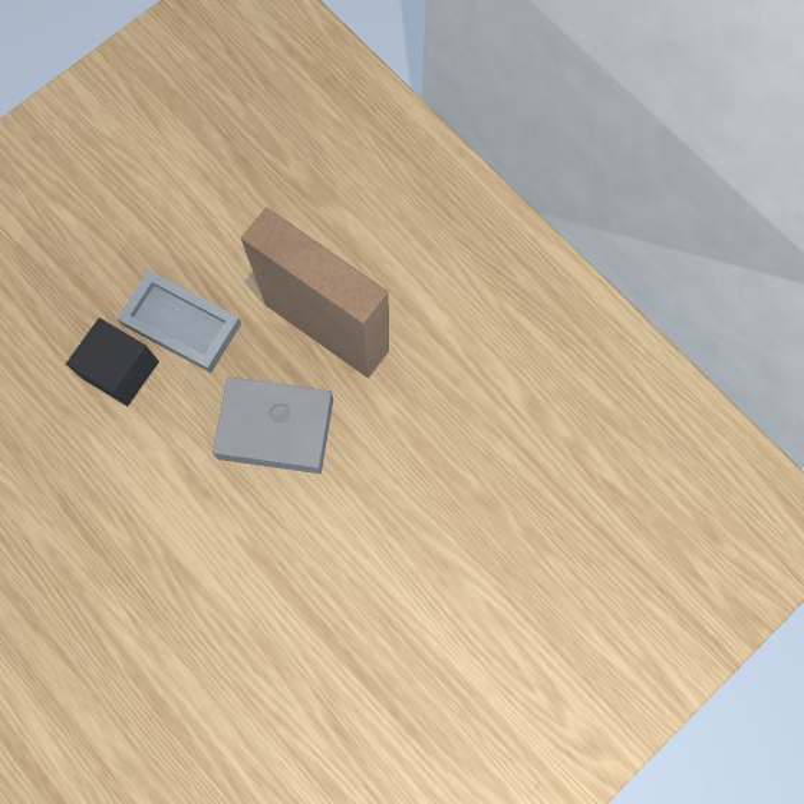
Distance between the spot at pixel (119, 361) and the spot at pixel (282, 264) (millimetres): 160
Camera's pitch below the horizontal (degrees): 75
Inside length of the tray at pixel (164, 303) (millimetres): 67
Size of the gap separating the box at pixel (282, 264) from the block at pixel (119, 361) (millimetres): 93
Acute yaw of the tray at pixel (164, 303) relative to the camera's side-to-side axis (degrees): 29
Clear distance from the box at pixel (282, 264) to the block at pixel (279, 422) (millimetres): 29
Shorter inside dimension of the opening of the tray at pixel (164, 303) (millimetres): 32
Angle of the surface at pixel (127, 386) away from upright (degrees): 1
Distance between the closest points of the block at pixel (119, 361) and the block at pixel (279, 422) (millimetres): 61
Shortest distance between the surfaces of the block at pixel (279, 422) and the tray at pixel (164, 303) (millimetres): 20
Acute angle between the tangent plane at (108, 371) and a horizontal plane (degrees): 0
